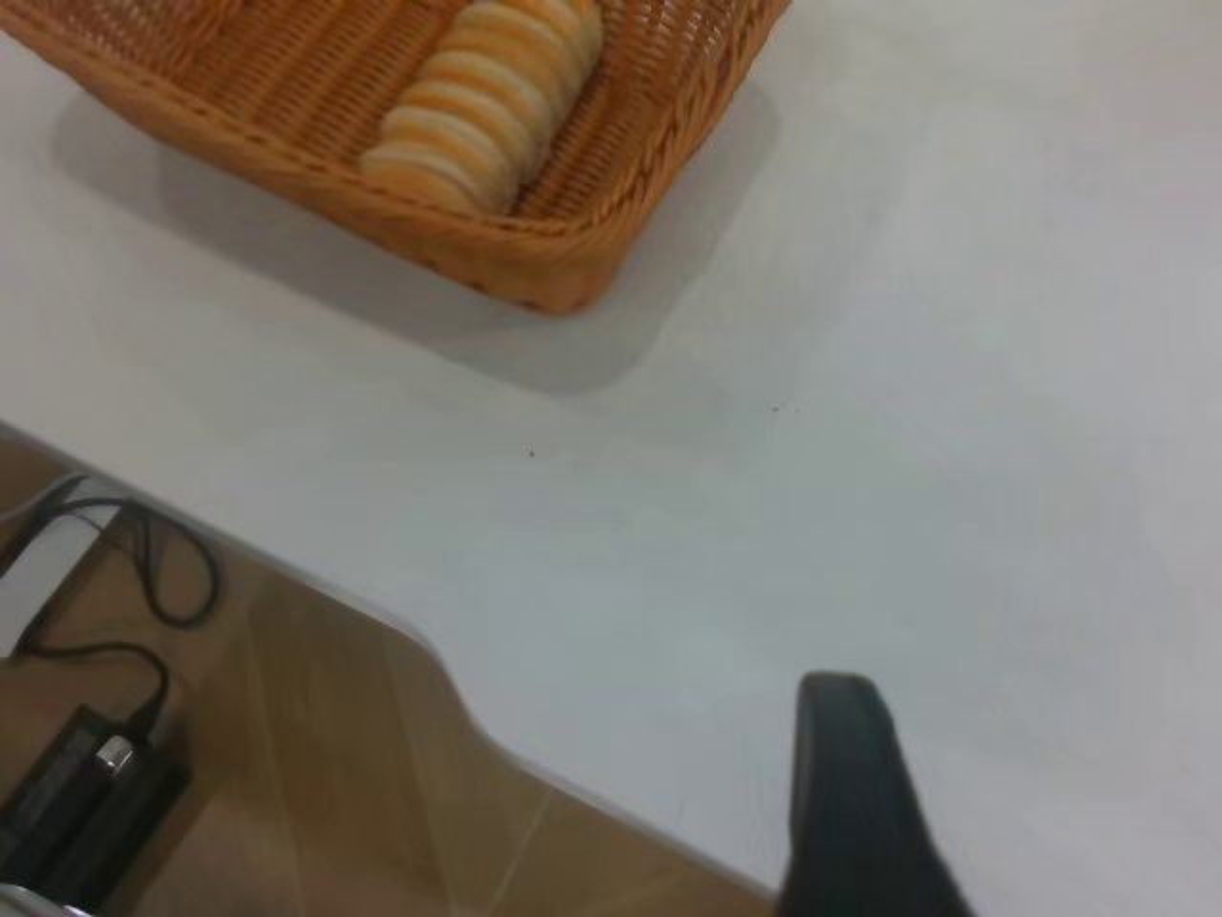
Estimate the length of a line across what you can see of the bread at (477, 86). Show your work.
Actual size ≈ 6.1 cm
Endpoints: (430, 58), (554, 132)
Apparent size = √((554 - 430)² + (132 - 58)²) = 144 px
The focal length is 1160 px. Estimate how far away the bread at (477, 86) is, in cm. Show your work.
Distance = focal length · actual size / apparent size = 1160 · 6.1 / 144 = 49.1 cm
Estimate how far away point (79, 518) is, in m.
1.307
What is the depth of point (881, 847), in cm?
9.1
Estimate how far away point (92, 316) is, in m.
0.492
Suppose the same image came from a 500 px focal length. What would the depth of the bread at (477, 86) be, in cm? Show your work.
Distance = focal length · actual size / apparent size = 500 · 6.1 / 144 = 21.2 cm
